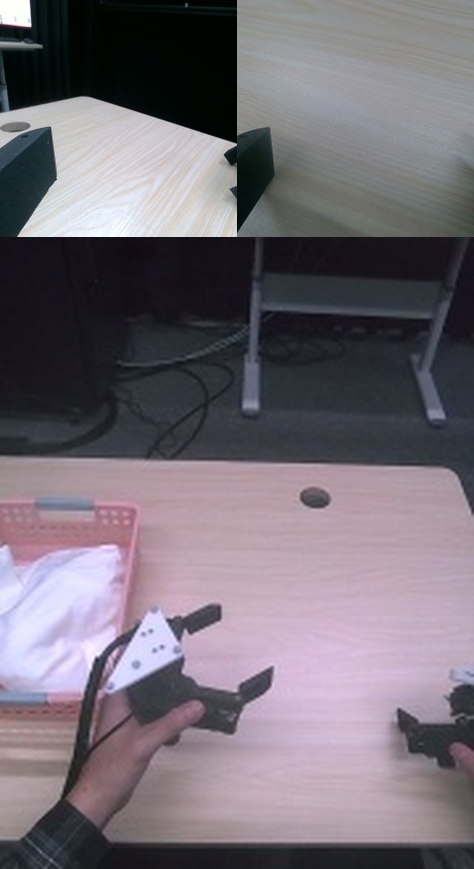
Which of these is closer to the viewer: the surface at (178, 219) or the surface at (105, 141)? surface at (178, 219)
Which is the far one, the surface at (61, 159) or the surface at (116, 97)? surface at (116, 97)
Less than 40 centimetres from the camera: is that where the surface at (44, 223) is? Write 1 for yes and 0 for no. 1
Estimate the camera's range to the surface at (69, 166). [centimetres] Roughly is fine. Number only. 33
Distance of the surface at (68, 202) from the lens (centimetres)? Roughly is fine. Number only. 26
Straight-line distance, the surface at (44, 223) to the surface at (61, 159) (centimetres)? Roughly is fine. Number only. 12
